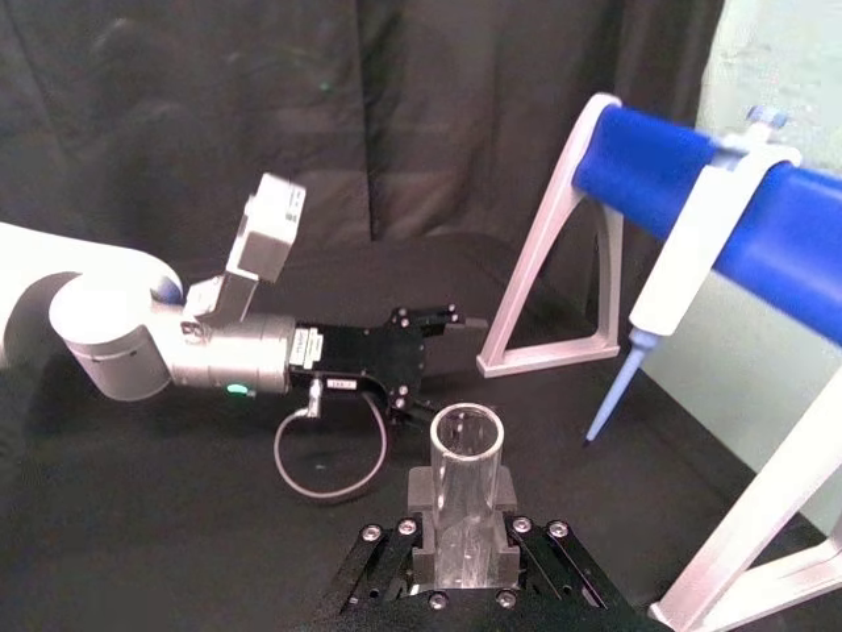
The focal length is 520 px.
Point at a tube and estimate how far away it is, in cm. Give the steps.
Position in the image: (466, 433)
Edges: (434, 495), (495, 495)
Apparent span = 495 - 434 = 61 px
Real span: about 1.6 cm
Distance from the camera = focal length * real span / apparent span = 520 * 1.6 / 61 = 13.6 cm
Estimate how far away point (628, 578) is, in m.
0.371
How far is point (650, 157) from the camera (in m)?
0.370
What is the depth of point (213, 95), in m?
0.634
